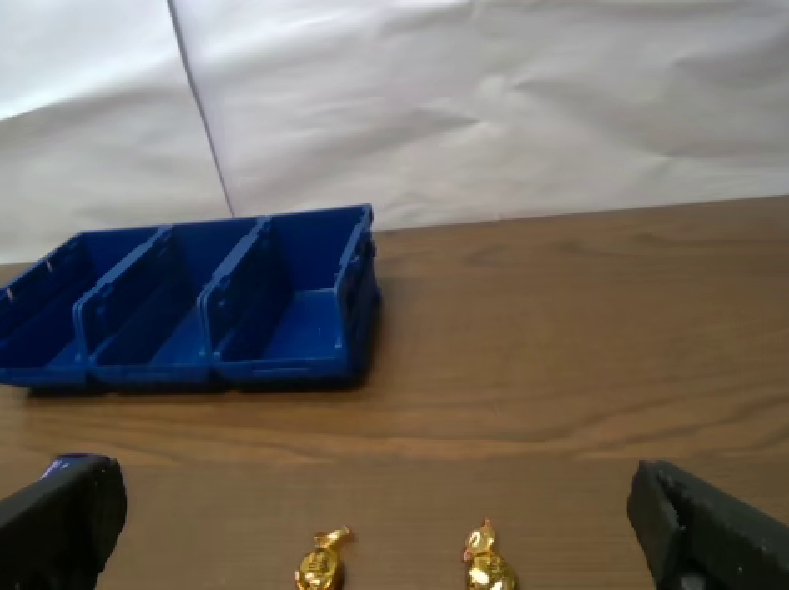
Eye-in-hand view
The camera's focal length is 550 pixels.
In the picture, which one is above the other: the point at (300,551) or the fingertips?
the fingertips
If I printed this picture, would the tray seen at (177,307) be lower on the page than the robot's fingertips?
no
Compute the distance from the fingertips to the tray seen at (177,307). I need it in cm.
44.0 centimeters
